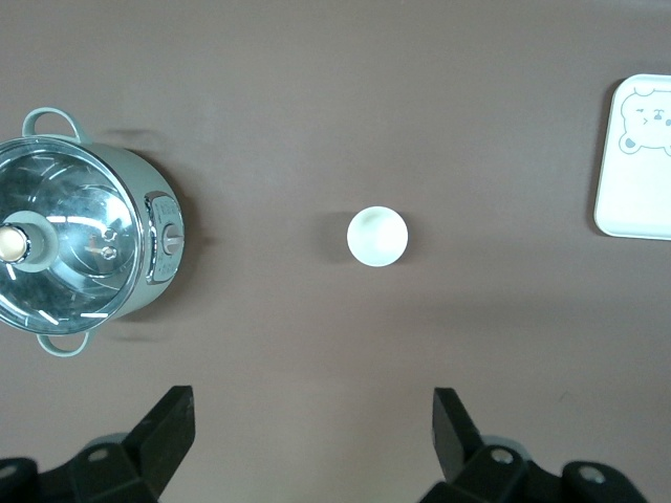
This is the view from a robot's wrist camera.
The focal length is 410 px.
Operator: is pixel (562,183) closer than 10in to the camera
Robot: No
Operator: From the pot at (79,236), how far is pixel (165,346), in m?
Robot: 0.207m
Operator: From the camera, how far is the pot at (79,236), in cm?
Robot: 56.1cm
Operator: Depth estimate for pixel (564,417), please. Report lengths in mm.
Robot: 628mm
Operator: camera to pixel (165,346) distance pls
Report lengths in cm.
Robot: 64.0cm
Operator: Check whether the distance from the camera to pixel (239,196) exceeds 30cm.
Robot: Yes
